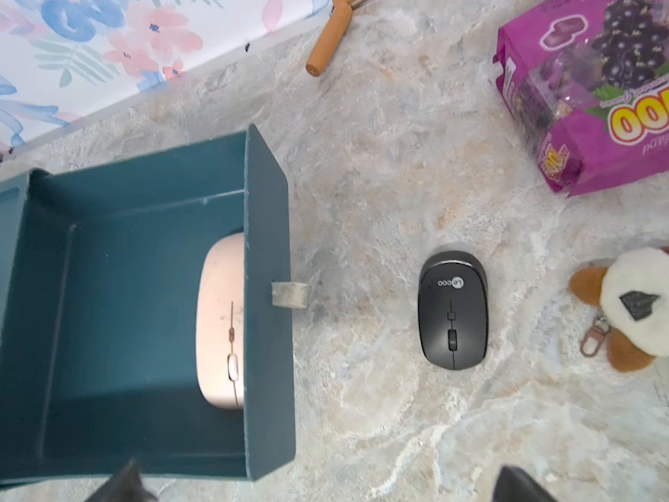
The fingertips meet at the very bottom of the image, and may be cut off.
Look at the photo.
From fingertips to the pack, what's the distance?
(1) 12 cm (2) 21 cm (3) 37 cm (4) 7 cm
3
Determine how far the end effector tips are from the plush.
(1) 17 cm (2) 31 cm (3) 57 cm (4) 9 cm
2
